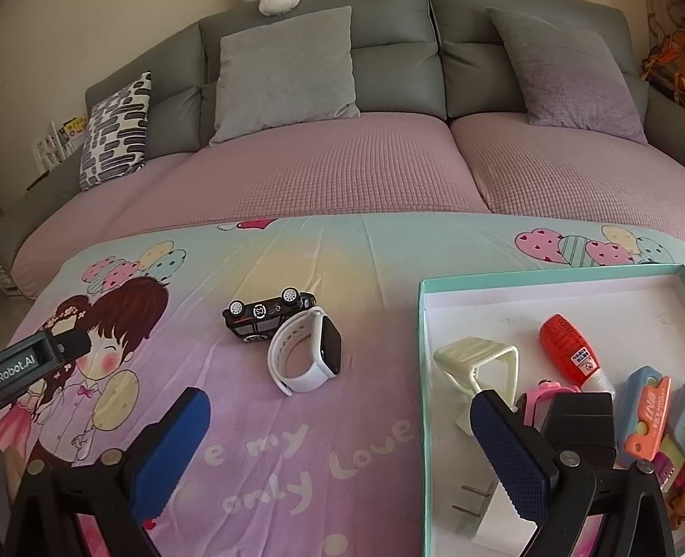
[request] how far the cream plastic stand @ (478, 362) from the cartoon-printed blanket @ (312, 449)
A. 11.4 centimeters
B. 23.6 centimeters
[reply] A
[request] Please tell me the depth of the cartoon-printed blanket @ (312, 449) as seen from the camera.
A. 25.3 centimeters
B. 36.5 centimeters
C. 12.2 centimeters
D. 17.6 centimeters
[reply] D
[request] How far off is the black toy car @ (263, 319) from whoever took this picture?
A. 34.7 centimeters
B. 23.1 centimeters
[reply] B
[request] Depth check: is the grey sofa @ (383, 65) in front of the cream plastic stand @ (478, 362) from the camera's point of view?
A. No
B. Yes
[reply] A
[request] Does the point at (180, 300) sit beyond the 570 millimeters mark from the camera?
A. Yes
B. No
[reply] B
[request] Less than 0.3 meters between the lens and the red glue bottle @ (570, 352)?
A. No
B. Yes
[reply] B
